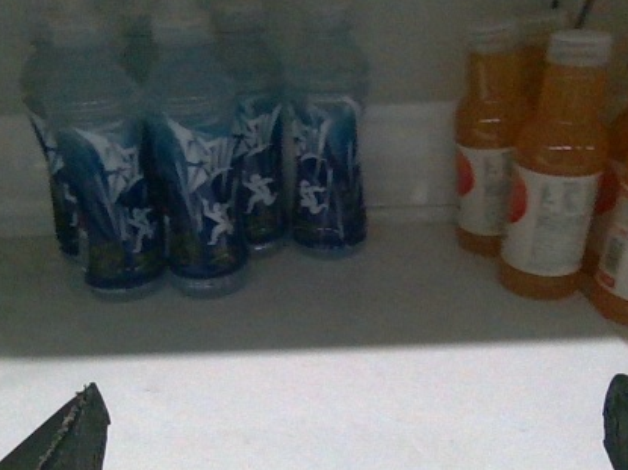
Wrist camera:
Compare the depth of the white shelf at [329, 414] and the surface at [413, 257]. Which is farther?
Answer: The surface at [413, 257].
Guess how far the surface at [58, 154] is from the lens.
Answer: Approx. 495 mm.
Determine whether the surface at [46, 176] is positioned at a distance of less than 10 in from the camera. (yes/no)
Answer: No.
